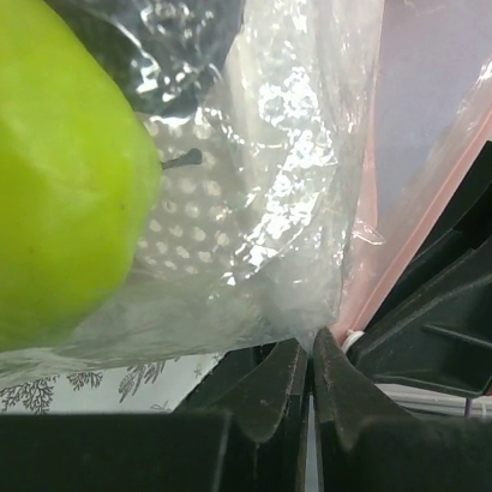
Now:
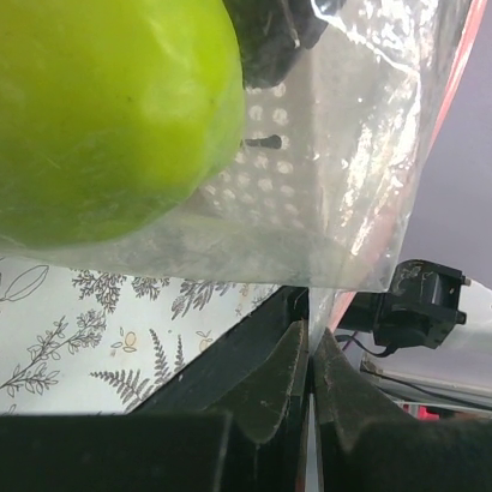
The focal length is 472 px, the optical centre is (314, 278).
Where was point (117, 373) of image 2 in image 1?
hidden
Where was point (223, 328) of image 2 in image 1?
[182, 393]
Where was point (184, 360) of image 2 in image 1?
hidden
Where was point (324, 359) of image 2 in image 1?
on the gripper
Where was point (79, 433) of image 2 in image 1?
on the gripper
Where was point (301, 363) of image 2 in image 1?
on the gripper
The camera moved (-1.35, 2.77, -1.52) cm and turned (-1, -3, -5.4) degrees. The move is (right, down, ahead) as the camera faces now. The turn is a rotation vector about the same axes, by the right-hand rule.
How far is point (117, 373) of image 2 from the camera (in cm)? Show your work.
Same point in image 1: hidden, so can't triangulate
Depth by eye ≈ 22.6 cm
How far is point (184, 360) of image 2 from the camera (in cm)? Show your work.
Same point in image 1: hidden, so can't triangulate
Depth by eye ≈ 28.2 cm
